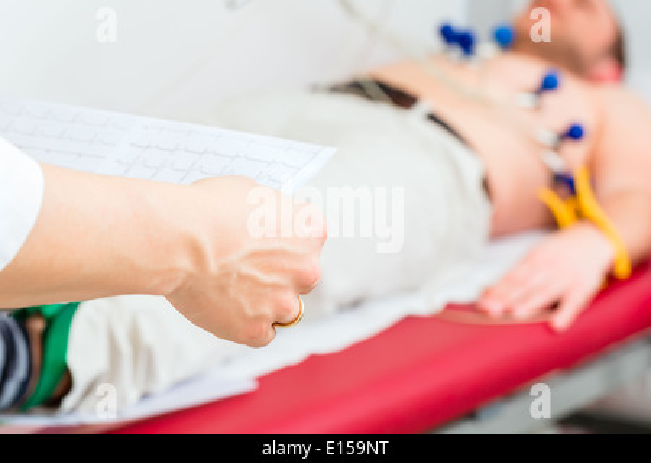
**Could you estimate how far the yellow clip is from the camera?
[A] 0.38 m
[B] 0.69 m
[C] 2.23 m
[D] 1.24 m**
D

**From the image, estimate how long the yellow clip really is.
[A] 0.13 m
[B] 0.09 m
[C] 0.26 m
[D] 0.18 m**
A

